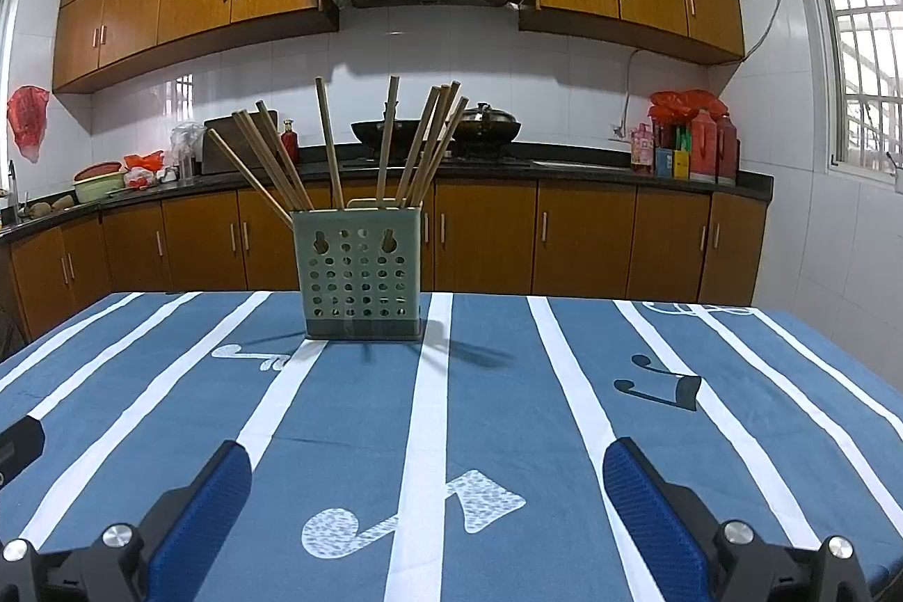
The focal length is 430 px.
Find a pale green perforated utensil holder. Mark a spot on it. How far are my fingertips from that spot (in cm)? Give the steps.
Where the fingertips would meet: at (431, 444), depth: about 12.9 cm
Pale green perforated utensil holder: at (358, 260), depth: about 42.8 cm
Forward = object depth - fingertip depth = 42.8 - 12.9 = 29.9 cm
Right of the fingertips: about -7.2 cm
Down from the fingertips: about -10.4 cm
Total distance = sqrt(forward^2 + right^2 + down^2) = sqrt(29.9^2 + (-7.2)^2 + (-10.4)^2) = 32.5 cm
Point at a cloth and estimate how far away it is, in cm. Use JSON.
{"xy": [428, 568], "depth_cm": 20.3}
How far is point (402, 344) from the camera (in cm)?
45.6
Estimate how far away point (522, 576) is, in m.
0.195
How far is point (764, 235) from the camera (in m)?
1.521
